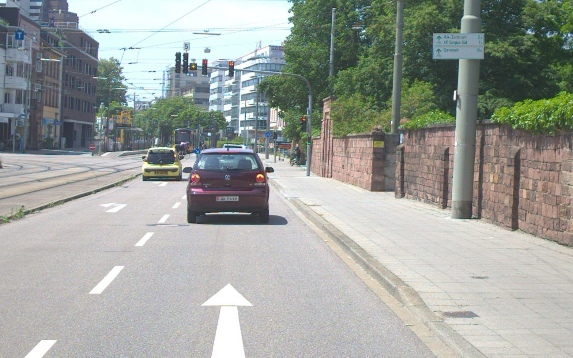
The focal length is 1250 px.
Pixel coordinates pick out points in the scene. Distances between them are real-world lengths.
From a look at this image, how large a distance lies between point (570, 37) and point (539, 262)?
53.0m

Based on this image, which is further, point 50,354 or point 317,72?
point 317,72

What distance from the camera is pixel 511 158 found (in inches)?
913

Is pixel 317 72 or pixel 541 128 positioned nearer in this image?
pixel 541 128

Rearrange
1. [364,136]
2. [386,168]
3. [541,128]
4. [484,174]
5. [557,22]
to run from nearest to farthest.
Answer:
[541,128] → [484,174] → [386,168] → [364,136] → [557,22]

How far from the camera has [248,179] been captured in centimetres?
2370

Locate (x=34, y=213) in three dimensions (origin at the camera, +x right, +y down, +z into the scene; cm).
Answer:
(-520, 71, 2572)

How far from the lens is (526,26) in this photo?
6427cm

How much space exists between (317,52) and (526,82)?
16.1 m

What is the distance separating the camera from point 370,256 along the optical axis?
16.3m

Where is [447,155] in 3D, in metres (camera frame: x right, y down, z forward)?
(3.94, -0.56, 30.76)

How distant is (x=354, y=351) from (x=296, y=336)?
2.60 feet

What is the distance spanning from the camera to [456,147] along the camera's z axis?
28.9 meters

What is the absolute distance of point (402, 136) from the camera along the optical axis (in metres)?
41.6

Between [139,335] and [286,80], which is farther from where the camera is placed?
[286,80]

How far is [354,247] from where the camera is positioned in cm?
1826

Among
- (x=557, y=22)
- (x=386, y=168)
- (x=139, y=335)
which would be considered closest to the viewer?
(x=139, y=335)

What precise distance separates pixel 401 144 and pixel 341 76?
32.6m

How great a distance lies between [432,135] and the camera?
33244 millimetres

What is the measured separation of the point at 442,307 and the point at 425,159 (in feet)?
76.0

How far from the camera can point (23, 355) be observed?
9021 millimetres

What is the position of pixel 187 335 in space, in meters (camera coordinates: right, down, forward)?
(-0.79, 1.23, 9.95)

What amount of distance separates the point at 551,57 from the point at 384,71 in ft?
27.9
